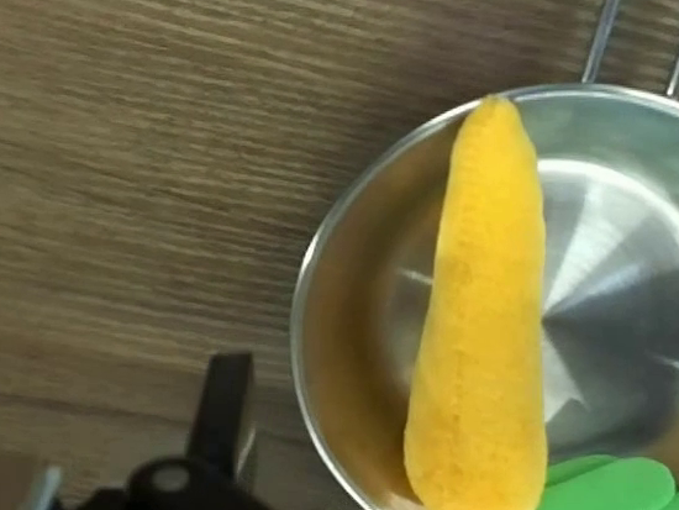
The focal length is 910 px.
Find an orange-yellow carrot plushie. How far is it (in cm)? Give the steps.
Pixel: (478, 351)
Opposite edges: (426, 314), (540, 314)
Apparent span = 540 − 426 = 114 px
True span ≈ 2.5 cm
Distance = focal length × true span / apparent span = 910 × 2.5 / 114 = 20.0 cm
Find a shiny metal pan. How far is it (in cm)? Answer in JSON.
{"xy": [669, 177], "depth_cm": 23.8}
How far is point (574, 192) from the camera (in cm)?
24.7
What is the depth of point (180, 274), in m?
0.271
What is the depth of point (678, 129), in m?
0.223
